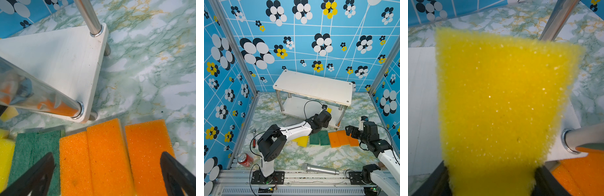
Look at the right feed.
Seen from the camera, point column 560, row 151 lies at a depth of 0.165 meters.
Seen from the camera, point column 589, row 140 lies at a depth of 0.139 meters.
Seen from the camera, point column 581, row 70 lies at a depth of 0.314 meters.
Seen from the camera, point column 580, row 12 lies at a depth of 0.418 meters.
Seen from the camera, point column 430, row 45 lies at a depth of 0.270 meters.
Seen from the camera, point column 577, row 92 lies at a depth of 0.286 meters.
